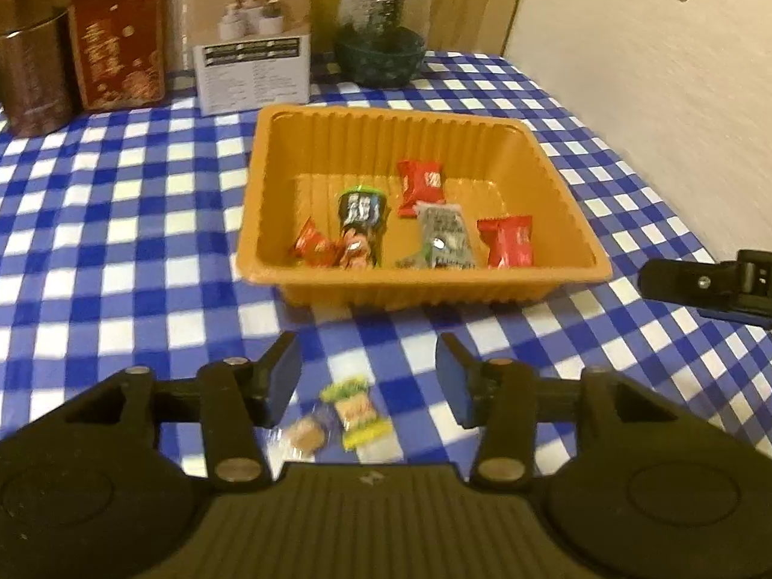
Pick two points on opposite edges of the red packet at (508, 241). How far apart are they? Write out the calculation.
Real span ≈ 3.9 cm
Endpoints: (485, 243), (530, 241)
Apparent span = √((530 - 485)² + (243 - 241)²) = 45 px
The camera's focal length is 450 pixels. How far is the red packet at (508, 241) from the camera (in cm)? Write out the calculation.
Depth = focal length × real span / apparent span = 450 × 3.9 / 45 = 39.0 cm
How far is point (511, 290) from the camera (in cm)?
33.3
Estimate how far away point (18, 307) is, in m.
0.28
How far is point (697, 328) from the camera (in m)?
0.35
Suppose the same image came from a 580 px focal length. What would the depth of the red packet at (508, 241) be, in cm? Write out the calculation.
Depth = focal length × real span / apparent span = 580 × 3.9 / 45 = 50.3 cm
